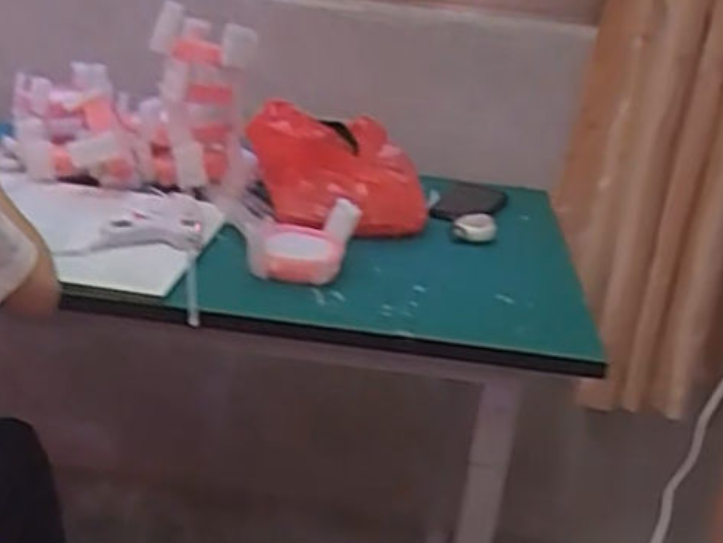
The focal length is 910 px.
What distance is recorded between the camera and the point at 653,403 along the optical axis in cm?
152.2

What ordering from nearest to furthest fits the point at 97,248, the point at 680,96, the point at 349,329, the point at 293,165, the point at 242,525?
the point at 349,329 → the point at 97,248 → the point at 293,165 → the point at 680,96 → the point at 242,525

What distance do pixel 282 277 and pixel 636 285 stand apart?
2.640 feet

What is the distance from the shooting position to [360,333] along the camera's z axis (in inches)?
35.70

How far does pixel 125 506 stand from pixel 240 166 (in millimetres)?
930

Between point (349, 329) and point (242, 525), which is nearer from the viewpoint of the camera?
point (349, 329)

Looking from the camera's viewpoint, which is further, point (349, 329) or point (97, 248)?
point (97, 248)

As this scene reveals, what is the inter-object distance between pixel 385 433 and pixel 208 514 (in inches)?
18.32

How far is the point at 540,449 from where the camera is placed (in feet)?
5.13

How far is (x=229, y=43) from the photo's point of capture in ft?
3.88

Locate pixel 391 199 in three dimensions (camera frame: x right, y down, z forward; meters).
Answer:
(0.038, -0.093, 1.178)

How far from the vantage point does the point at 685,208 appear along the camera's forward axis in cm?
153.6

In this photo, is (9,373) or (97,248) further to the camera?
(9,373)

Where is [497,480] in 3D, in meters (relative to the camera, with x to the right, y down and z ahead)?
(0.246, 0.379, 1.645)

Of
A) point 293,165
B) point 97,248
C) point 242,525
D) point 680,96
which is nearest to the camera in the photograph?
point 97,248

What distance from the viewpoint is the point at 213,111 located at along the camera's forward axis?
1.21m

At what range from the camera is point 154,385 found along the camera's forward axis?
66.63 inches

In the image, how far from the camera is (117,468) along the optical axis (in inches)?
71.76

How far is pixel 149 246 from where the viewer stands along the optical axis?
1.01m

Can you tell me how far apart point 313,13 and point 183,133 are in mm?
423

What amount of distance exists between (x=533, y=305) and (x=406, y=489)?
789 mm

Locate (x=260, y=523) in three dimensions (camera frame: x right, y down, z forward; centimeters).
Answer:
(-20.4, 51.2, 182.7)

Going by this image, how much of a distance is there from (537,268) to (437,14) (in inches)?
21.63
